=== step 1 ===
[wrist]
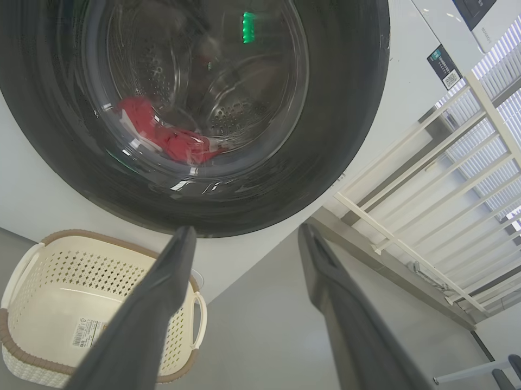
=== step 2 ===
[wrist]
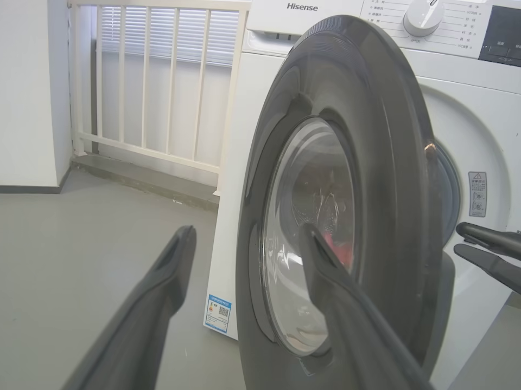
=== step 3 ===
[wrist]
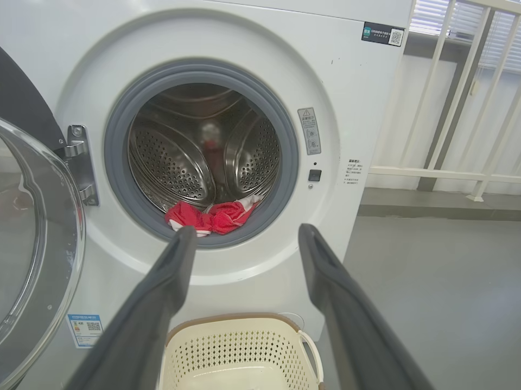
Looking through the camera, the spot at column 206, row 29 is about 0.35 m away.
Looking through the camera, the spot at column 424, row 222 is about 1.29 m away.
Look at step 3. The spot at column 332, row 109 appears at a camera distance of 0.42 m.
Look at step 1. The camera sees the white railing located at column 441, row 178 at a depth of 1.49 m.
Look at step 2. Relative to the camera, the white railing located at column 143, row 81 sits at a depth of 1.29 m.
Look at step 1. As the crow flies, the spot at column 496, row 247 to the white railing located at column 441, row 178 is 0.80 m.
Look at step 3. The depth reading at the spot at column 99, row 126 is 0.39 m.
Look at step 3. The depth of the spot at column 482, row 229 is 1.27 m.
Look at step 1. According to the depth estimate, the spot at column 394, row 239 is 1.74 m from the camera.
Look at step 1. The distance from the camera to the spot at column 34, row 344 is 0.39 m.
